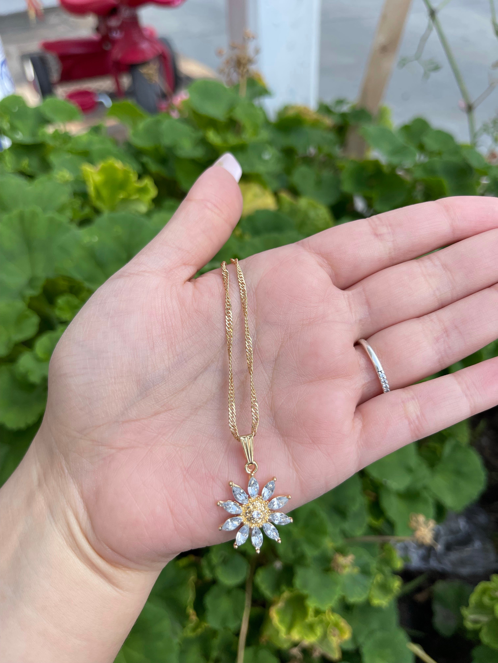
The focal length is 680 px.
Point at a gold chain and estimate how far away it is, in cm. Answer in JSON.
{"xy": [249, 355], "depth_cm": 22.9}
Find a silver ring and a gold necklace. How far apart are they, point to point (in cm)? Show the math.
Silver ring: at (376, 364), depth ≈ 22.8 cm
Gold necklace: at (250, 500), depth ≈ 21.8 cm
Difference in the image plane ≈ 6.1 cm
Depth difference = 22.8 - 21.8 = 1.0 cm
Distance = sqrt(difference in the image plane^2 + depth difference^2) = sqrt(6.1^2 + 1.0^2) = 6.2 cm
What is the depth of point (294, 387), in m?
0.230
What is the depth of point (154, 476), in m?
0.219
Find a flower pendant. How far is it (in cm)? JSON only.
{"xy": [255, 513], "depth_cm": 21.8}
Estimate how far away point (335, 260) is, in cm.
24.1
